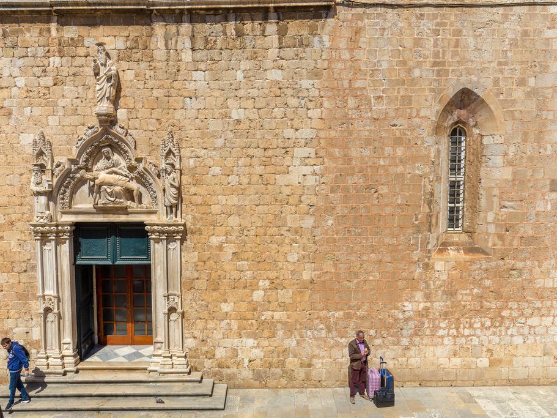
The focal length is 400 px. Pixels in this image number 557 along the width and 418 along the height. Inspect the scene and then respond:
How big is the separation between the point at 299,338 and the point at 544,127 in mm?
6529

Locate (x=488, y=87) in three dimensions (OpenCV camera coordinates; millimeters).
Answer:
(4175, -2406, 8138)

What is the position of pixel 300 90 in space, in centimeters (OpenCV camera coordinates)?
(43, -235, 800)

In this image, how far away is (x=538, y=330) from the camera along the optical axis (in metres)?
8.56

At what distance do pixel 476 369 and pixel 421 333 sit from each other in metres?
1.40

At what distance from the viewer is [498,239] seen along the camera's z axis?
8.40 metres

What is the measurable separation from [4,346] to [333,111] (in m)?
7.59

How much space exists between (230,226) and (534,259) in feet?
20.6

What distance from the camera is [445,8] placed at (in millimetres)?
7955

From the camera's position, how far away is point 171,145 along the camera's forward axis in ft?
26.0

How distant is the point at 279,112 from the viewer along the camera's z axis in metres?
8.03

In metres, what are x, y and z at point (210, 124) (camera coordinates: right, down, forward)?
(-1.36, -1.69, 8.02)

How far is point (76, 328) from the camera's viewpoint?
8382mm

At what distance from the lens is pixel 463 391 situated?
27.4 feet

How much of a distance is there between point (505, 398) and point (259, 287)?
5.32 m

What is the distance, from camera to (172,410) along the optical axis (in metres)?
7.50

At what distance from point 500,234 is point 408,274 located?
2050mm

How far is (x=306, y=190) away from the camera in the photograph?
8.15m
